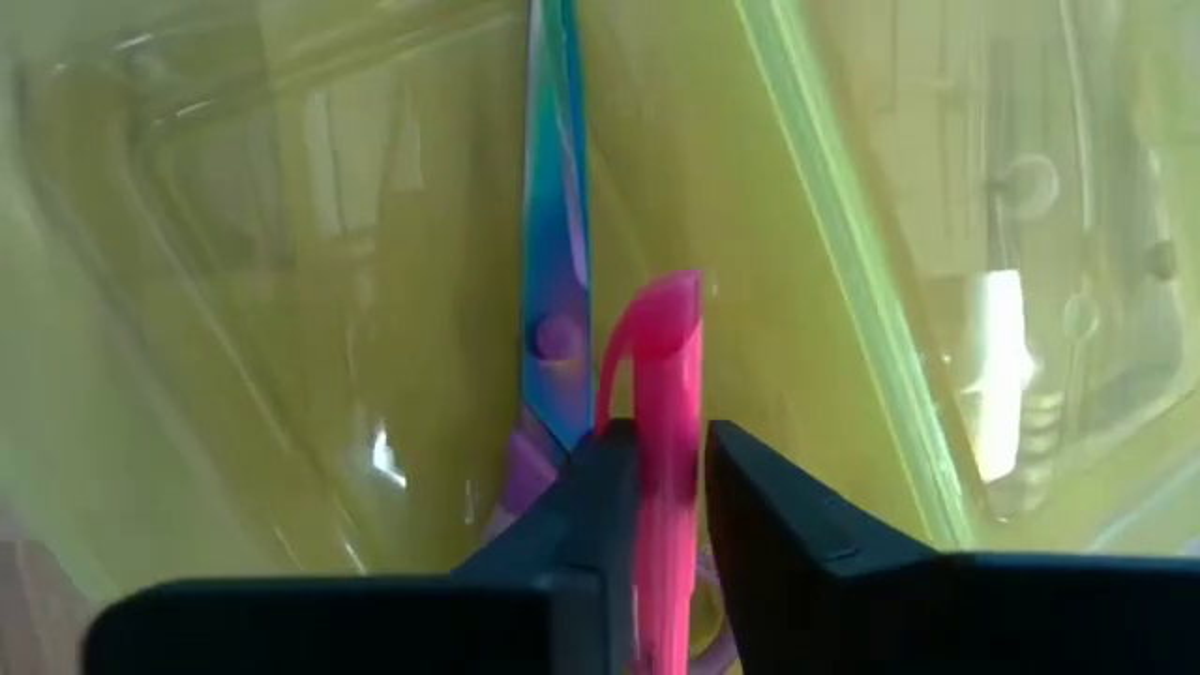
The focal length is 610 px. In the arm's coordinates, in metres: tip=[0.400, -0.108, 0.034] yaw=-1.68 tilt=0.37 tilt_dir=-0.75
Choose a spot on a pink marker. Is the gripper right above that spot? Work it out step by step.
Pink marker: pixel (657, 377)
Where the gripper would land: (670, 443)
Error right in the picture ≈ -0.005 m
Error up in the picture ≈ 0.014 m
Picture right, in the arm's axes = (cos(yaw), sin(yaw)) = (cos(-1.68), sin(-1.68)) = (-0.109, -0.994)
Picture up, in the arm's axes = (-sin(yaw), cos(yaw)) = (0.994, -0.109)
Move = error right · picture right + error up · picture up = -0.005 · (-0.109, -0.994) + 0.014 · (0.994, -0.109) = (0.014, 0.003) m
Goal = tip + move = (0.400, -0.108) + (0.014, 0.003) = (0.414, -0.105) m
Length of the move = √(0.014² + 0.003²) = 0.014 m
Lined up (within 0.02 m)? 0.014 < 0.02, so yes
